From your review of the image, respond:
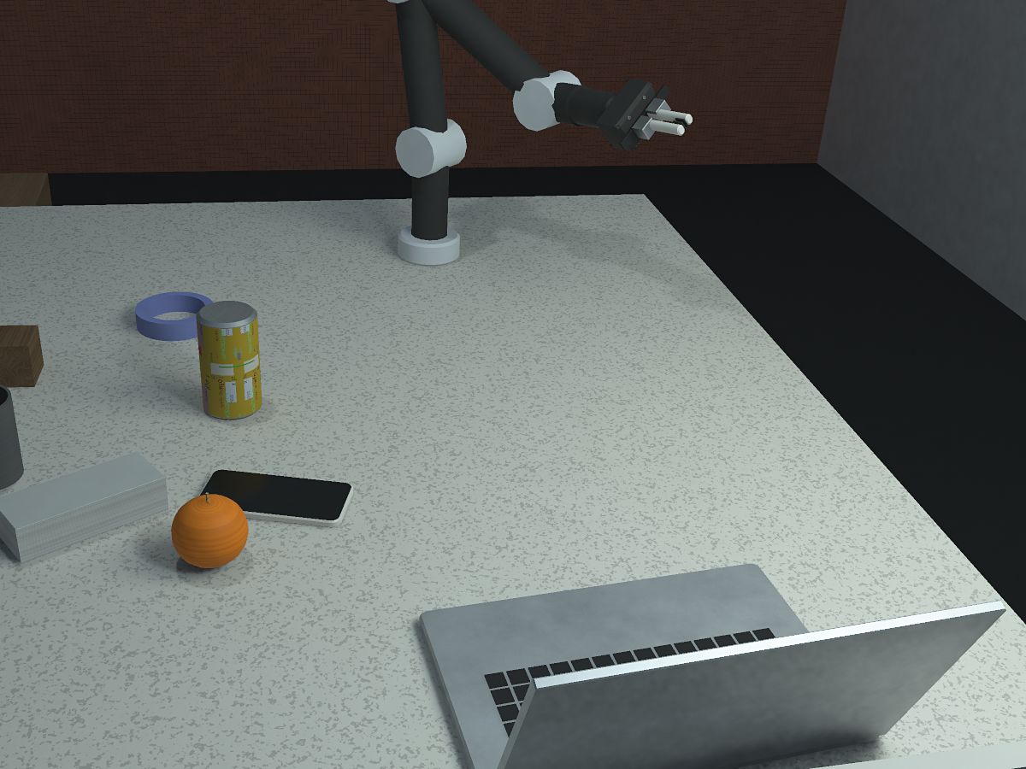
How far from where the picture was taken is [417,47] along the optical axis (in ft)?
5.374

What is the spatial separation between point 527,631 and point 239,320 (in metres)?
0.493

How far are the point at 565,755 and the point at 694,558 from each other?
0.390 m

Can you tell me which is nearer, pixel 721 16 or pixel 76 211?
pixel 76 211

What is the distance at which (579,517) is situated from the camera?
1.215 metres

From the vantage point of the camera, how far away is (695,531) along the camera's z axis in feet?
3.953

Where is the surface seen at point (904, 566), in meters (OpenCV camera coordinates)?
(0.386, 0.180, 1.171)

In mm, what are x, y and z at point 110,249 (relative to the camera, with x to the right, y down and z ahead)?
(-593, -200, 1753)

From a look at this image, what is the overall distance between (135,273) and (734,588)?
0.998 meters

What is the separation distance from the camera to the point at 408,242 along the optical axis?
5.754 feet

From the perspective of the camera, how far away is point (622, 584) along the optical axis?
1.103 m

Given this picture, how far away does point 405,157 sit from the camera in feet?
5.590

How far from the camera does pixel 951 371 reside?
11.668ft

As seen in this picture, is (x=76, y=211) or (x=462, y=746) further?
(x=76, y=211)

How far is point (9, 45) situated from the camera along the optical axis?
4.378 meters

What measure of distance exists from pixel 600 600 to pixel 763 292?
305.5 centimetres

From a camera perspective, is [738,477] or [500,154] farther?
[500,154]

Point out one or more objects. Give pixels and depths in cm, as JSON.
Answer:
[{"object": "can", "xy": [229, 360], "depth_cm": 130.4}]
